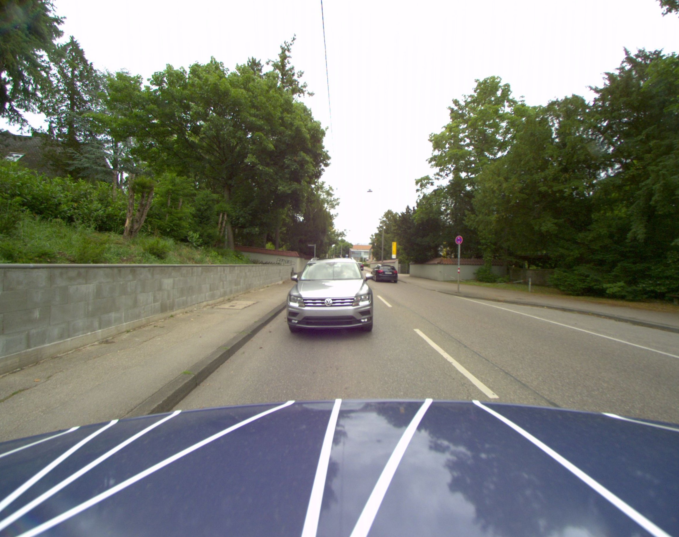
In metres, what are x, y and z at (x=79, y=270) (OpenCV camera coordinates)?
(-5.19, 0.03, 5.34)

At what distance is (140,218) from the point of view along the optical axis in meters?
8.42

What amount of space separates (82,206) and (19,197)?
4.98 ft

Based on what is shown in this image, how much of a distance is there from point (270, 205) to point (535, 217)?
16.6 metres

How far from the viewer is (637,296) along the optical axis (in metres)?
10.9

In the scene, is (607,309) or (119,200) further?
(607,309)

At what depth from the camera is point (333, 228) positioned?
36.6m

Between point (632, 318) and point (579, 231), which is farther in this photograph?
point (579, 231)

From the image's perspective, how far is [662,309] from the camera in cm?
988

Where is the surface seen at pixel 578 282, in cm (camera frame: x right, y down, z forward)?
(1133, 66, 1269)

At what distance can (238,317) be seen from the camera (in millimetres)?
7261

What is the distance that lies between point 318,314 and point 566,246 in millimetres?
14143

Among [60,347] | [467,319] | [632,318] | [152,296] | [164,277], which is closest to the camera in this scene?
[60,347]

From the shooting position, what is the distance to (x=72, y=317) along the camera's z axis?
3916 mm

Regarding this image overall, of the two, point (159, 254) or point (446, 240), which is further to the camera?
point (446, 240)

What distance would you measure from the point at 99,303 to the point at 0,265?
1518mm

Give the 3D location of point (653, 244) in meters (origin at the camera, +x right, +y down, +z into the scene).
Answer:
(13.84, -1.04, 11.80)

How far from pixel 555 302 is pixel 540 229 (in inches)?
187

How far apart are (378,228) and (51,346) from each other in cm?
6245

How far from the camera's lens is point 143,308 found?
17.5ft

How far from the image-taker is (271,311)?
8204 millimetres

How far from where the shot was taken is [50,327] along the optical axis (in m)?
3.61

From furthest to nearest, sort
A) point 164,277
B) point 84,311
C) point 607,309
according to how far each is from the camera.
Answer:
1. point 607,309
2. point 164,277
3. point 84,311
